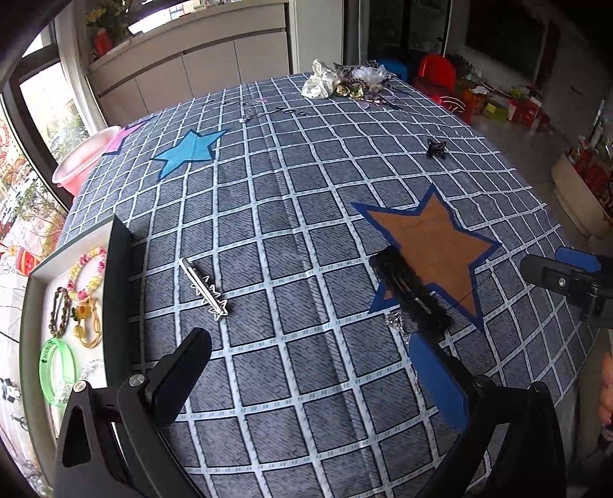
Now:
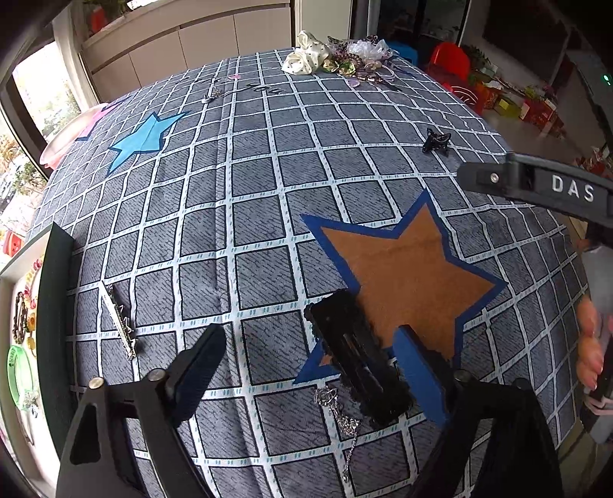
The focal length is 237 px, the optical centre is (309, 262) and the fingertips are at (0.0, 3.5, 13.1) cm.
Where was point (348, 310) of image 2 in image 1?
[397, 260]
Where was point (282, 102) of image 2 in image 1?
[312, 123]
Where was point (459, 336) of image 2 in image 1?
[473, 277]
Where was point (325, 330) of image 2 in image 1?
[385, 272]
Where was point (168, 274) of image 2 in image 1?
[253, 247]
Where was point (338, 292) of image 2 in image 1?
[388, 249]
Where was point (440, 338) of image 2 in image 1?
[459, 278]
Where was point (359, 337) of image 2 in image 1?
[407, 278]
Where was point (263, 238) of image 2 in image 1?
[326, 219]
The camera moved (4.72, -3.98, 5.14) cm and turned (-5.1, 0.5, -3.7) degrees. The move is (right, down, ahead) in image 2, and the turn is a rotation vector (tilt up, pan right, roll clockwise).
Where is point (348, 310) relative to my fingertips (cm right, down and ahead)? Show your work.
Match in image 1: (397, 260)
Lens distortion: small
Without the rotation = (397, 260) rotated by (5.1, -0.5, 3.7) degrees = (396, 245)
Disparity in y = 245 - 310 = -65 px
Pixels from centre = 245 - 262 = -17 px
Depth = (focal length * move down - pixels from centre * move ahead) / disparity = (237 * (-3.98) - (-17) * 5.14) / (-65) = (-943.26 - (-87.38)) / (-65) = -855.88 / (-65) = 13.2 cm
Right of the camera = (x - centre x) * depth / focal length = (348 - 309) * 13.2 / 237 = 2.2 cm
Down from the camera = (y - centre y) * depth / focal length = (310 - 262) * 13.2 / 237 = 2.7 cm
Offset = (right, down, depth) - fingertips = (2.2, 2.7, 13.2) - (0.0, 3.5, 13.1) = (2.2, -0.8, 0.1) cm
Between the fingers? maybe
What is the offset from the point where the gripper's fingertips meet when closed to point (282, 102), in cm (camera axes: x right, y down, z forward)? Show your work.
Match in image 1: (312, 123)
Lens distortion: too large to triangulate
Depth: about 23.1 cm
Right of the camera: about -3.1 cm
Down from the camera: about -18.7 cm
Offset = (right, down, depth) - fingertips = (-3.1, -18.7, 23.1) - (0.0, 3.5, 13.1) = (-3.1, -22.2, 10.0) cm
Between the fingers? no
